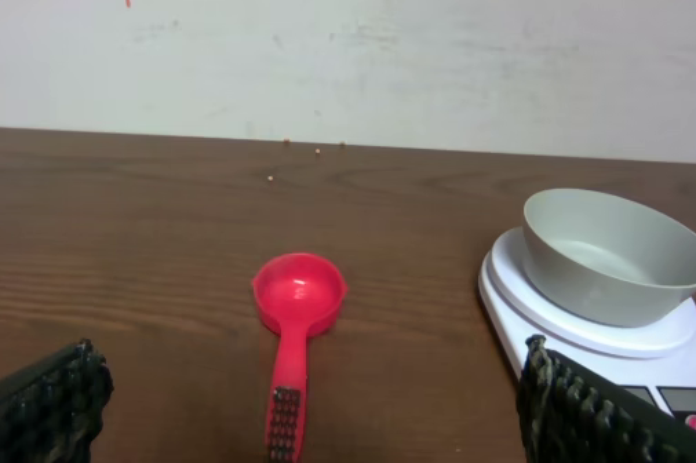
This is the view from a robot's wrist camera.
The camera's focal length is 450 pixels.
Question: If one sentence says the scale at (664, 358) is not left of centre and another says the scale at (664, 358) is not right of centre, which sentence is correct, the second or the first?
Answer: The first.

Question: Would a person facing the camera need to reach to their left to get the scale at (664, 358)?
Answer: Yes.

